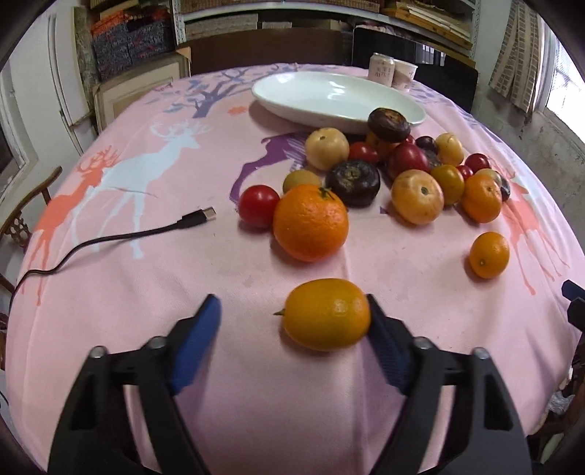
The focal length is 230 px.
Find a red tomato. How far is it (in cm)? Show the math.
Location: (259, 206)
Opposite edges: (249, 229), (264, 184)
Size in the image = sqrt((264 - 249)**2 + (229 - 184)**2) = 47 px
True size ~ 3.0 cm
Depth = focal length * true size / size in the image = 230 * 3.0 / 47 = 14.7 cm
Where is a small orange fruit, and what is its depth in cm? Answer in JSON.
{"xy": [327, 314], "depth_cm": 9.2}
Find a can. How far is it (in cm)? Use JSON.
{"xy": [381, 69], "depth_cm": 39.7}
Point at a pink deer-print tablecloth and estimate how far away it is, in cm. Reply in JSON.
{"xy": [146, 292], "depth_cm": 11.9}
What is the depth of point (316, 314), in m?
0.092
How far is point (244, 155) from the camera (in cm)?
21.3
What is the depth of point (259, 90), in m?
0.264
